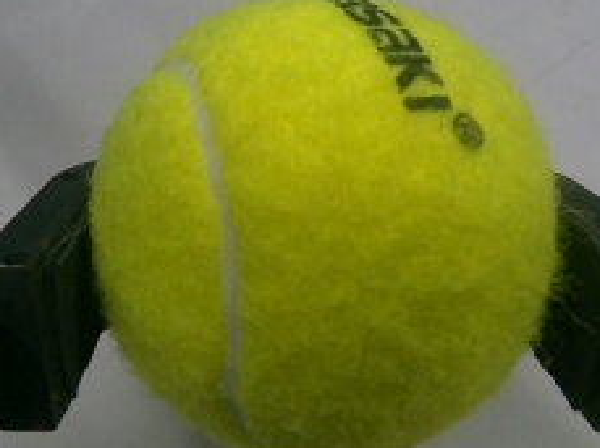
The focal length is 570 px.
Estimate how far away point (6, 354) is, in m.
0.068
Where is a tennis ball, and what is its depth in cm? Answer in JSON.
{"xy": [323, 192], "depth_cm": 4.9}
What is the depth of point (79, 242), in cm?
7.5
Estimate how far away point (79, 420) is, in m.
0.129
